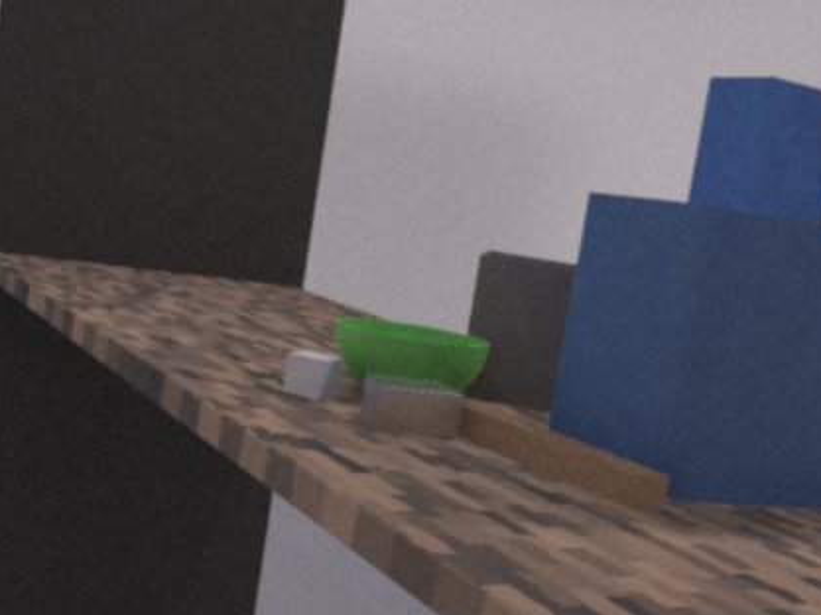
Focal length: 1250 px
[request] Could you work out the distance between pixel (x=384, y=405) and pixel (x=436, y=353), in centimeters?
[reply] 11.7
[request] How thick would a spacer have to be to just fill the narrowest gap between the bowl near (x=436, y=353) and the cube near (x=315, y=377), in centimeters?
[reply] 1.0
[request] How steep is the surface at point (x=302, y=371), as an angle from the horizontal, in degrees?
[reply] 90
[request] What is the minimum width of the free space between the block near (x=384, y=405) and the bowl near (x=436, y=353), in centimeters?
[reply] 2.9
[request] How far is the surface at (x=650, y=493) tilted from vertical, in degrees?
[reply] 0
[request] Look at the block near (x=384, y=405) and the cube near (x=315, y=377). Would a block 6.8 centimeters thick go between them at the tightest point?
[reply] no
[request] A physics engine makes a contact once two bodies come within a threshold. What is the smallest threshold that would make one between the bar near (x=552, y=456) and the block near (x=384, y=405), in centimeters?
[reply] 0.6
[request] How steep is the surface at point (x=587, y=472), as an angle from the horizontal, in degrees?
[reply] 90
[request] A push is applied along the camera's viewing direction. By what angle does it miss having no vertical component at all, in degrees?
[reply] 5
